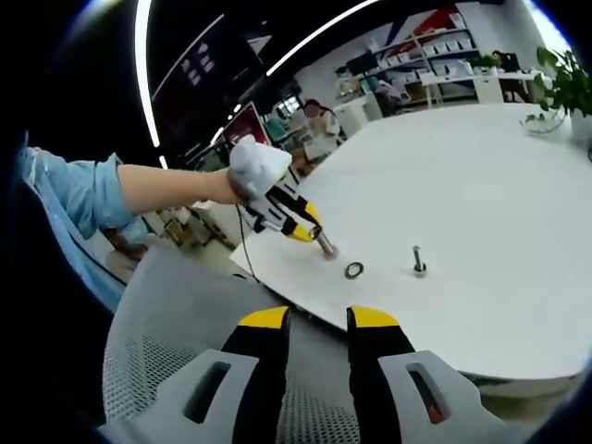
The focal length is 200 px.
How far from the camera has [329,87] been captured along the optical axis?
412.5 centimetres

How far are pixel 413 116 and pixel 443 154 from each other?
1.983ft

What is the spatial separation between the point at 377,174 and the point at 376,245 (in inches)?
11.64

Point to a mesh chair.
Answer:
[177,351]

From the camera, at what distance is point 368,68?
113.42 inches

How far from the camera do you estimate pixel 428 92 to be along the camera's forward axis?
6.970 feet

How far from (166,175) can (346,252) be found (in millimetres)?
361

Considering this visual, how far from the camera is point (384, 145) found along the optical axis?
722 millimetres

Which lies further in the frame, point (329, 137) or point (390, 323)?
point (329, 137)

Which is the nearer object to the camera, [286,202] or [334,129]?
[286,202]

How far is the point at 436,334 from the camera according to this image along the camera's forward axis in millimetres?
178

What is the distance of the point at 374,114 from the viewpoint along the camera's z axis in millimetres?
3602

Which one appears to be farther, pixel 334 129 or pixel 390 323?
pixel 334 129

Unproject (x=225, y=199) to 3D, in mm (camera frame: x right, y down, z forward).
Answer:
(-131, -38, 289)

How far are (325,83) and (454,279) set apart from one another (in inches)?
208.59

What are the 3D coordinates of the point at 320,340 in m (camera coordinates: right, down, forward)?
(0.019, 0.185, 0.268)

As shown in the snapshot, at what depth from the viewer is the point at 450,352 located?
0.479 feet

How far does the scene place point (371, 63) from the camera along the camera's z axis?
2780mm
